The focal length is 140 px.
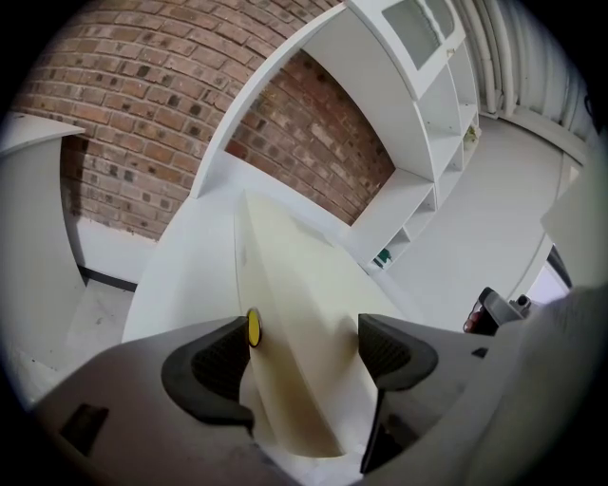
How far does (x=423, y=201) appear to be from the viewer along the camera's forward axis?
698 mm

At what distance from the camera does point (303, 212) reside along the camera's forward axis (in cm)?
59.8

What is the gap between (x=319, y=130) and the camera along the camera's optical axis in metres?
0.48

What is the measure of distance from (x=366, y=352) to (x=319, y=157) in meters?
0.65

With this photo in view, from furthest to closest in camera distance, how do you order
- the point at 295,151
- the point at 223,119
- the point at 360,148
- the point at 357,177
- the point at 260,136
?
the point at 357,177, the point at 360,148, the point at 295,151, the point at 260,136, the point at 223,119

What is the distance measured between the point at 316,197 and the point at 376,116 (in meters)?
0.43

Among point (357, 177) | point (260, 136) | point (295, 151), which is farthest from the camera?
point (357, 177)

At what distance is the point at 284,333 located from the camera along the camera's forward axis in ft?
0.24

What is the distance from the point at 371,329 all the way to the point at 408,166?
784 millimetres

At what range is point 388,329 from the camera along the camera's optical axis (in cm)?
6.1

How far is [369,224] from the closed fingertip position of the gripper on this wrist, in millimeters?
691

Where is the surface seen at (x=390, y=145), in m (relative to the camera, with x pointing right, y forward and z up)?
(0.382, 0.518, 0.435)

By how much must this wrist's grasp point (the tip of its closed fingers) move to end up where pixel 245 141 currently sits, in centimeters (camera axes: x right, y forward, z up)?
(-21.5, 30.8, 40.2)

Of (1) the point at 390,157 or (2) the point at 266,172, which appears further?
(1) the point at 390,157

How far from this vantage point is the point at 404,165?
580 millimetres

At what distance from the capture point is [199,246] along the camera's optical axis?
0.499ft

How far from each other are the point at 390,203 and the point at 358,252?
0.30 m

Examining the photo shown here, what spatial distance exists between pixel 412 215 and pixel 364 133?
0.56 metres

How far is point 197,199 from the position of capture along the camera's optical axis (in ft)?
0.73

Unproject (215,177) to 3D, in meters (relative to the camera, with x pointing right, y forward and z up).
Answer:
(-0.266, 0.363, 0.190)

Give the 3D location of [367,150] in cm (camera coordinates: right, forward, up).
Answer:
(30.6, 61.4, 46.0)

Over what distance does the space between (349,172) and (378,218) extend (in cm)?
27.5

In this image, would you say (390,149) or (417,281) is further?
(417,281)

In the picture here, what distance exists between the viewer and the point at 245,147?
43.0cm

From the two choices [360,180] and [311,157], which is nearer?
[311,157]

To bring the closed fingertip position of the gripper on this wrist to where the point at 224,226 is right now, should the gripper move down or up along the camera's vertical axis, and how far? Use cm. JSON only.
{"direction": "up", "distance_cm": 8.0}

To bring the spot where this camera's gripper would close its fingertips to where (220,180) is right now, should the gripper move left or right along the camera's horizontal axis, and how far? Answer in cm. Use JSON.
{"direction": "left", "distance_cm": 25.9}
